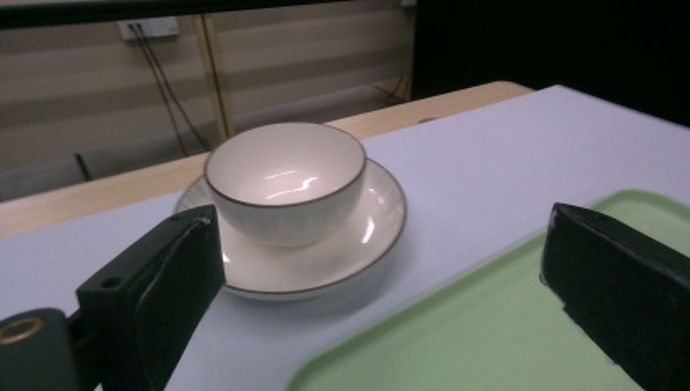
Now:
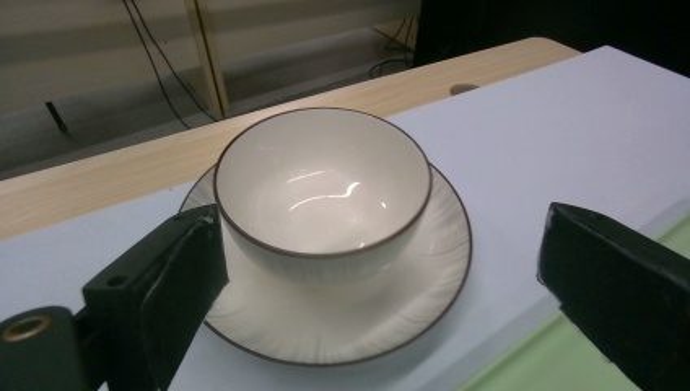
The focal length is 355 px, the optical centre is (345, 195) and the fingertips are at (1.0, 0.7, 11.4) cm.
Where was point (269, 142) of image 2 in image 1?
[248, 148]
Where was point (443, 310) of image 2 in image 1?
[377, 258]
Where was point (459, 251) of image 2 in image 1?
[396, 225]
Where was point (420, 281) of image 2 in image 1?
[366, 249]
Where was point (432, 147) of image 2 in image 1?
[393, 161]
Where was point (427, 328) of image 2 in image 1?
[365, 268]
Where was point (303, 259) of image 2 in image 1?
[261, 209]
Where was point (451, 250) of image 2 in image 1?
[391, 225]
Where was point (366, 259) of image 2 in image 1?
[310, 213]
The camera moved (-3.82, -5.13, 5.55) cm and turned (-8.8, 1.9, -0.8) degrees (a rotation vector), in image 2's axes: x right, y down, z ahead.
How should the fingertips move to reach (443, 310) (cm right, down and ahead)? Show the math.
Match in image 1: (377, 258)
Lens distortion: small
Corrected for the turn = (377, 258) rotated by (8.8, -1.9, 0.8) degrees = (364, 203)
Disparity in y = 203 - 310 = -107 px
Pixels from centre = 203 - 195 = 8 px
Depth = (focal length * move down - pixels from centre * move ahead) / disparity = (355 * (-5.13) - 8 * 5.55) / (-107) = (-1821.15 - 44.4) / (-107) = -1865.55 / (-107) = 17.4 cm
Right of the camera = (x - centre x) * depth / focal length = (443 - 345) * 17.4 / 355 = 4.8 cm
Down from the camera = (y - centre y) * depth / focal length = (310 - 195) * 17.4 / 355 = 5.6 cm
From the fingertips = (right, down, depth) - fingertips = (4.8, 5.6, 17.4) - (1.0, 0.7, 11.4) = (3.8, 4.9, 6.0) cm
Between the fingers? no
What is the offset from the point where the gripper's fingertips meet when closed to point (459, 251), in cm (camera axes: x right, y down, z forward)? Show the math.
Match in image 1: (396, 225)
Lens distortion: small
Corrected for the turn = (396, 225) rotated by (8.8, -1.9, 0.8) degrees = (384, 171)
Disparity in y = 171 - 251 = -80 px
Pixels from centre = 171 - 195 = -24 px
Depth = (focal length * move down - pixels from centre * move ahead) / disparity = (355 * (-5.13) - (-24) * 5.55) / (-80) = (-1821.15 - (-133.2)) / (-80) = -1687.95 / (-80) = 21.1 cm
Right of the camera = (x - centre x) * depth / focal length = (459 - 345) * 21.1 / 355 = 6.8 cm
Down from the camera = (y - centre y) * depth / focal length = (251 - 195) * 21.1 / 355 = 3.3 cm
From the fingertips = (right, down, depth) - fingertips = (6.8, 3.3, 21.1) - (1.0, 0.7, 11.4) = (5.8, 2.6, 9.7) cm
Between the fingers? no
